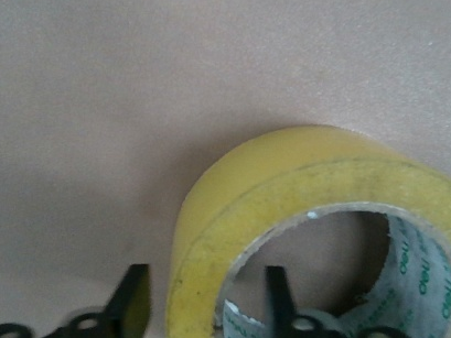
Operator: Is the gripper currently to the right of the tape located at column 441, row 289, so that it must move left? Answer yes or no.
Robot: no
